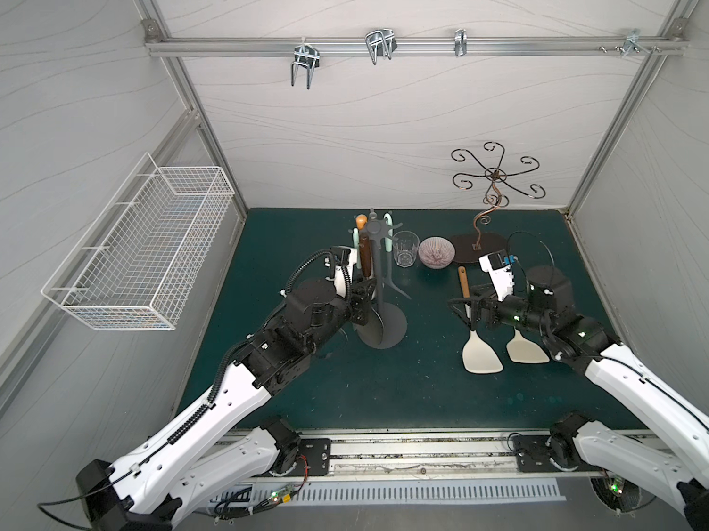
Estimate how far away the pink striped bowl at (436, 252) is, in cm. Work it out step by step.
Edge pixels: (424, 240), (449, 265)
Actual span ~ 10.9 cm
Span in pixels = sqrt((449 - 424)**2 + (265 - 240)**2) = 35 px
Focal length ~ 340 px
Depth = focal length * actual span / span in pixels = 340 * 10.9 / 35 = 105.9 cm
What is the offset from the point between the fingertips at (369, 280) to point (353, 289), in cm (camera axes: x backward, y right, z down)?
8.6, -2.3, 0.7
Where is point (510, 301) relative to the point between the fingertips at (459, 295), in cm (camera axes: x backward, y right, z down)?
9.2, 8.0, -0.4
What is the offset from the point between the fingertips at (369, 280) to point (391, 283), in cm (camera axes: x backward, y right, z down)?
-11.8, 4.2, 2.0
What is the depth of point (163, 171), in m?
0.778
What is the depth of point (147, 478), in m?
0.398
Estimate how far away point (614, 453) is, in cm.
57.1
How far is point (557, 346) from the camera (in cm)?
55.0
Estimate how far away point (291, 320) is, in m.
0.511
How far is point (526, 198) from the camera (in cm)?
82.5
